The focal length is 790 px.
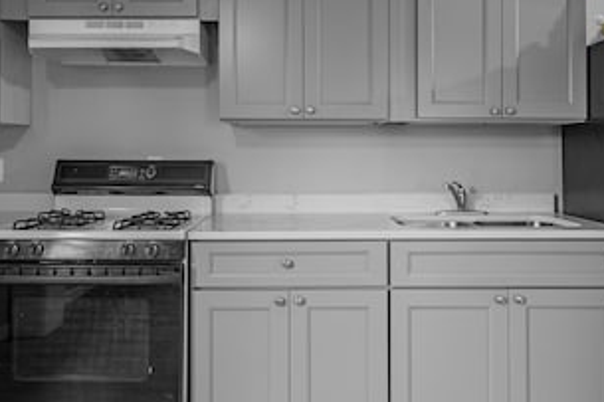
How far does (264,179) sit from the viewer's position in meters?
3.75

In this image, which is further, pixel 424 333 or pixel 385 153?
pixel 385 153

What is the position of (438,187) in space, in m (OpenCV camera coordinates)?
(0.64, -0.07, 3.77)

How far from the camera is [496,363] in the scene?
3.10 m

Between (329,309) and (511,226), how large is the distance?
0.87m

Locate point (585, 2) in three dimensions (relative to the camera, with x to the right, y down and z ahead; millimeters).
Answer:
(1213, -852, 3426)

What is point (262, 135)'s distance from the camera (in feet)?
12.3

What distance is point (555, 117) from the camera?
342 cm

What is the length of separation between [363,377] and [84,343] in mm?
1063

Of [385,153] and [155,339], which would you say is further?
[385,153]

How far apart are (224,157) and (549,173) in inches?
60.0

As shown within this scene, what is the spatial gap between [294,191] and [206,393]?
3.60 feet

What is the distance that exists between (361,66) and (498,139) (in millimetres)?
786

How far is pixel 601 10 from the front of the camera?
361 cm

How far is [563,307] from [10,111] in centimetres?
248

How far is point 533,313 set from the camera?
309cm

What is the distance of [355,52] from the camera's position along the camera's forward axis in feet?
11.3

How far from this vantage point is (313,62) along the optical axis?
3430 mm

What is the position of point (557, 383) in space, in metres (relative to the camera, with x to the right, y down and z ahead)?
(0.97, 0.69, 3.10)

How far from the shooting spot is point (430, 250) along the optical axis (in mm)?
3078

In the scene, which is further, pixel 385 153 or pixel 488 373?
pixel 385 153
